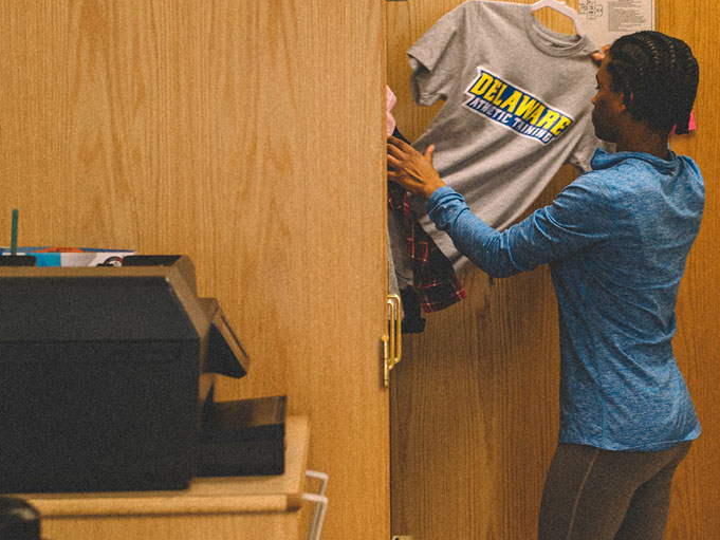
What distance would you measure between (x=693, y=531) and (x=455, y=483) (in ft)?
2.05

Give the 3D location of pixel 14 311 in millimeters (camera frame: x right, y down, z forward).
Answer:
(-372, 44, 1458)

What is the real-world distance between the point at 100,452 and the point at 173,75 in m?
0.57

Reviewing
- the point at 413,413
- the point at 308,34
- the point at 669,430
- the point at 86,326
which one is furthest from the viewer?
the point at 413,413

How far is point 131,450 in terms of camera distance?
4.77ft

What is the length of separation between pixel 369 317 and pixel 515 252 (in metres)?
0.55

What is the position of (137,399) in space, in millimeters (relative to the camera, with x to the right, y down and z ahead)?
(-239, 143, 1444)

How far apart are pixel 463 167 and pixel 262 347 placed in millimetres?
885

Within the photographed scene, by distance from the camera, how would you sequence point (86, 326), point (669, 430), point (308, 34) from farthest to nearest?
point (669, 430) > point (308, 34) > point (86, 326)

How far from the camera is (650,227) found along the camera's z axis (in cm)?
219

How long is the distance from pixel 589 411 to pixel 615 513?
0.70 feet

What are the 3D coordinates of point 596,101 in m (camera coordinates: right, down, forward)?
(0.45, -0.32, 2.32)

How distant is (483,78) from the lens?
2.53 meters

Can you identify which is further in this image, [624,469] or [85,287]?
[624,469]

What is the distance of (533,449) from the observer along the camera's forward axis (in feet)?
9.10

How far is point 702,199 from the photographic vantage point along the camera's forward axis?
89.6 inches

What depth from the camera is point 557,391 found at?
2765 millimetres

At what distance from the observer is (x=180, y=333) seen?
4.70 feet

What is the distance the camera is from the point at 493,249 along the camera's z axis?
2.29m

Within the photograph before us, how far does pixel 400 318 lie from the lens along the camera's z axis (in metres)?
2.30

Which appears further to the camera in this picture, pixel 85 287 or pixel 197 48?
pixel 197 48

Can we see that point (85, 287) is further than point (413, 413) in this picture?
No

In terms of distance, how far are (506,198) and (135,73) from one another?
3.27ft
